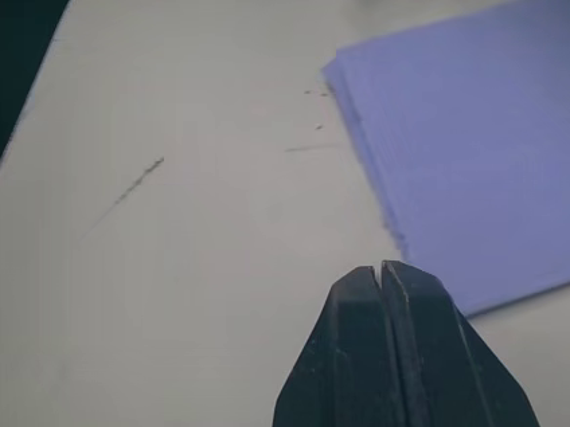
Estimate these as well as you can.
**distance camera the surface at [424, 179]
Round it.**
The depth of the surface at [424, 179] is 12cm.

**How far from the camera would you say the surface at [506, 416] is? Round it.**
In this image, the depth of the surface at [506, 416] is roughly 6cm.

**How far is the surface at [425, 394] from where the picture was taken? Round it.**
From where the picture was taken, the surface at [425, 394] is about 6cm away.

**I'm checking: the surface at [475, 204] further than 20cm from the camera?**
no

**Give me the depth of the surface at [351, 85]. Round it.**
The camera sees the surface at [351, 85] at a depth of 15cm.

